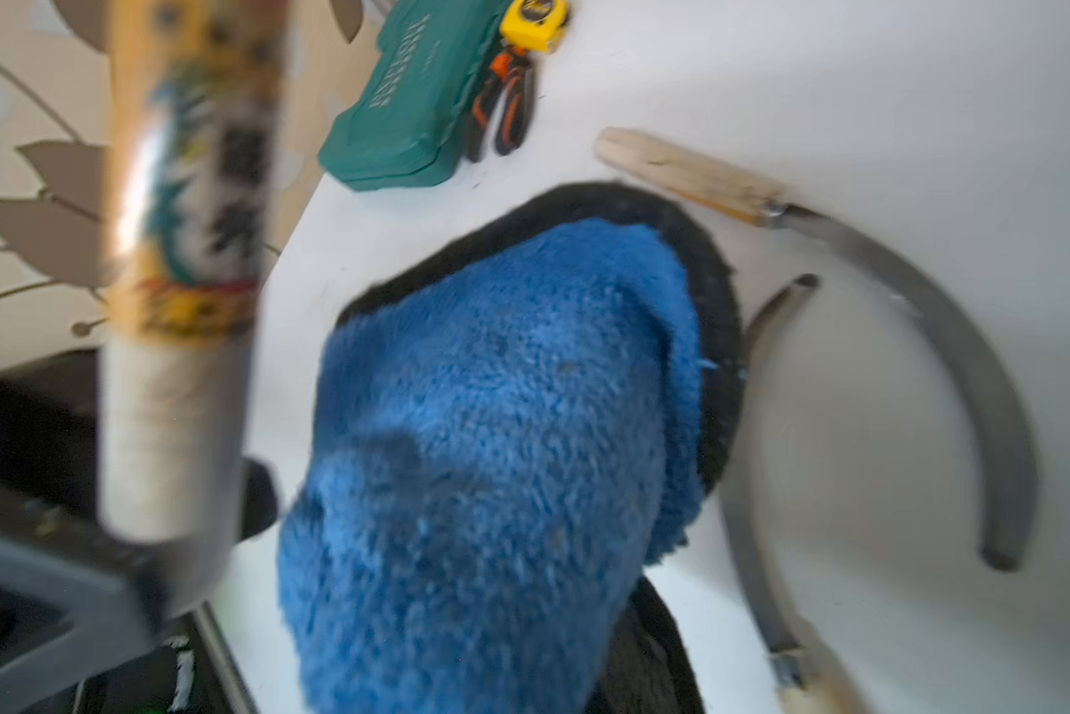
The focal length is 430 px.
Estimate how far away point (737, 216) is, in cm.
25.6
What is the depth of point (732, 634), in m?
0.185
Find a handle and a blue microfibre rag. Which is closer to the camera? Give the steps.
Handle: pixel (681, 171), depth ~ 27.2 cm
Blue microfibre rag: pixel (485, 606), depth ~ 6.1 cm
Depths: 6.1 < 27.2
Closer: blue microfibre rag
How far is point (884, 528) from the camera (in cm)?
17.4
